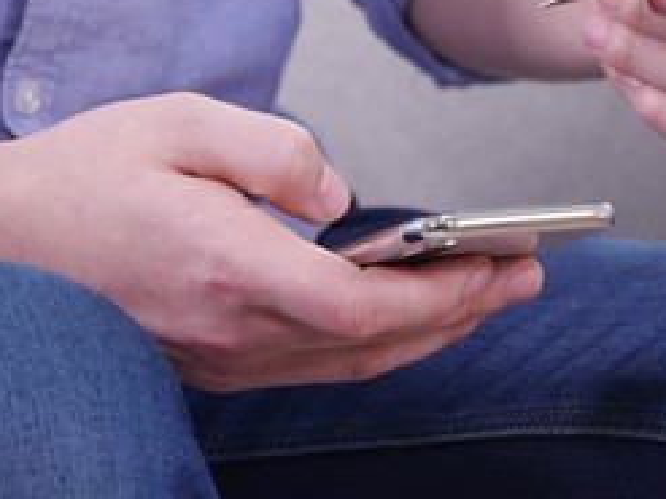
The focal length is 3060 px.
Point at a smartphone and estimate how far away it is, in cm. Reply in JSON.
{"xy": [475, 233], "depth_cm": 81.0}
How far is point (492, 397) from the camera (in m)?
0.951
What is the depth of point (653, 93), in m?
0.992
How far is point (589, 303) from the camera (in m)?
0.966
